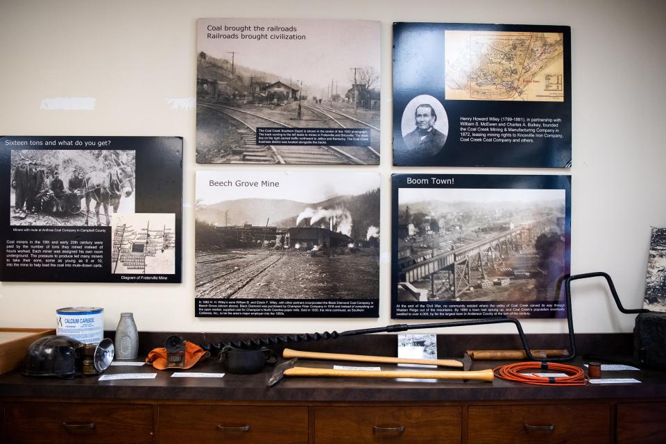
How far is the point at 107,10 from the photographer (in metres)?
2.49

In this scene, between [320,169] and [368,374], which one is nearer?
[368,374]

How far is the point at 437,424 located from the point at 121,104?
2.36m

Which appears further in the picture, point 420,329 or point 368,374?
point 420,329

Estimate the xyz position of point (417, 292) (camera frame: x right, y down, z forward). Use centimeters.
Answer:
(47, 40, 246)

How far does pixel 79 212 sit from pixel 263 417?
153 cm

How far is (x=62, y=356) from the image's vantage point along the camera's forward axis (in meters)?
2.05

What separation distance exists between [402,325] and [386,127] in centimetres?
110

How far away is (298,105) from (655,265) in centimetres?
221

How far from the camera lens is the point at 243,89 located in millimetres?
2463

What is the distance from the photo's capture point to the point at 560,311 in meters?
2.48

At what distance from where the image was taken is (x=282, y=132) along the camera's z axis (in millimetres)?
2465

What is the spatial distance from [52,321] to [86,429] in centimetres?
79

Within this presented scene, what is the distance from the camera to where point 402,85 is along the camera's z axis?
8.13ft

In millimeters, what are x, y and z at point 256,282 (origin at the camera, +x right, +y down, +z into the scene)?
(-430, 337, 2453)

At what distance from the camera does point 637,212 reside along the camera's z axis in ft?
8.31

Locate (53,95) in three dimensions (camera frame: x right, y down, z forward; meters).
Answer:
(-1.59, -0.72, 2.48)

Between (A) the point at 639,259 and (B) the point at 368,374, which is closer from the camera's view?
(B) the point at 368,374

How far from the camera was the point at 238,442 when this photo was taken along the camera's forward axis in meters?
1.96

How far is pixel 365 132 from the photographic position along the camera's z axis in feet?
8.09

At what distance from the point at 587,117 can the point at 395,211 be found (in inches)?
49.2
